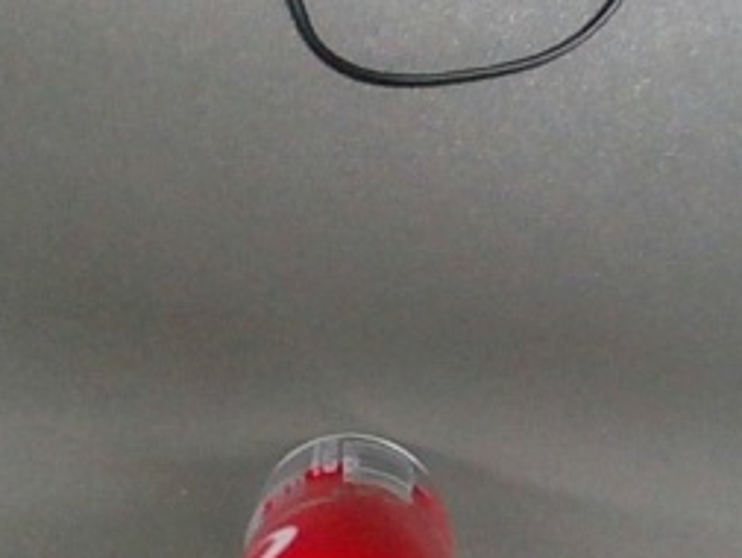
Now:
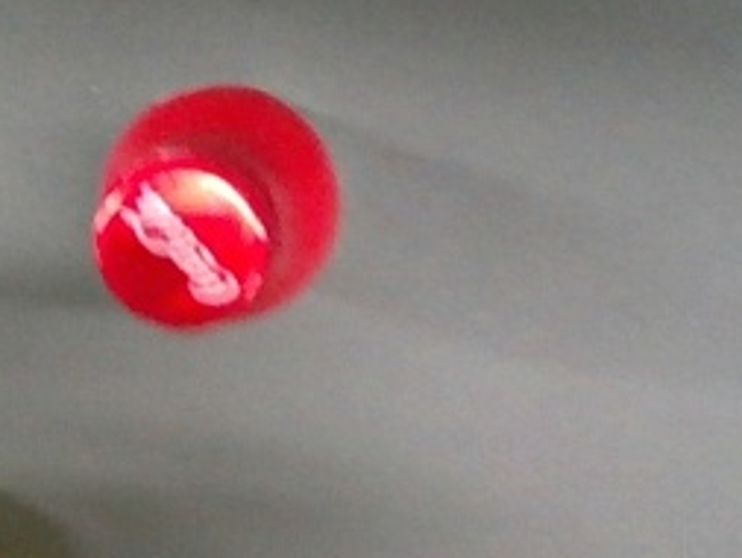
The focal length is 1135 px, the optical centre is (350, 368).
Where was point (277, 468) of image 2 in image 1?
out of view
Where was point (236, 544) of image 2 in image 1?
out of view
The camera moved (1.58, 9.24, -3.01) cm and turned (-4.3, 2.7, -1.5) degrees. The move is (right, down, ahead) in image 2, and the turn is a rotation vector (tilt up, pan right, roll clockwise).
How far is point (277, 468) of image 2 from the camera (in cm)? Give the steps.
Same point in image 1: out of view, so can't triangulate
Depth ~ 36.1 cm
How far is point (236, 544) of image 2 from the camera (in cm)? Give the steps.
Same point in image 1: out of view, so can't triangulate
Depth ~ 36.6 cm
